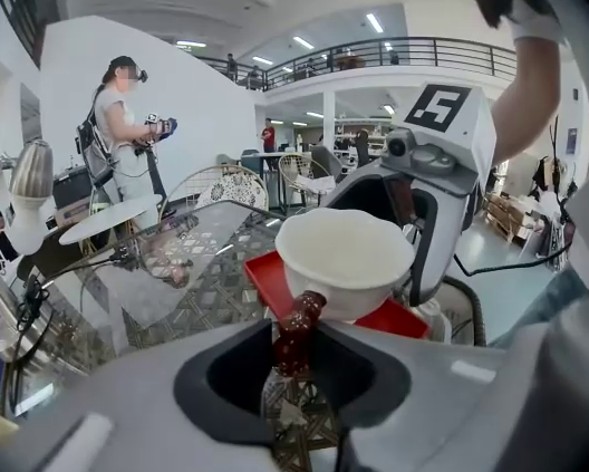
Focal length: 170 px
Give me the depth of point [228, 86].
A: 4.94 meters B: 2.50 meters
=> B
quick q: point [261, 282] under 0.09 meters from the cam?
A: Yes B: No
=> B
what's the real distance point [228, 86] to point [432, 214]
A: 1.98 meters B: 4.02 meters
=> B
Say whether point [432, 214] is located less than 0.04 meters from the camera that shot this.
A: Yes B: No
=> B
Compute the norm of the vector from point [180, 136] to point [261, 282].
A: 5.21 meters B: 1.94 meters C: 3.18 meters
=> C
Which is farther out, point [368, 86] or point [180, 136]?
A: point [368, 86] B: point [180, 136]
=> A
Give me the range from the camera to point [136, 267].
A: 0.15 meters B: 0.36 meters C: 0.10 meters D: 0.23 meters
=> D
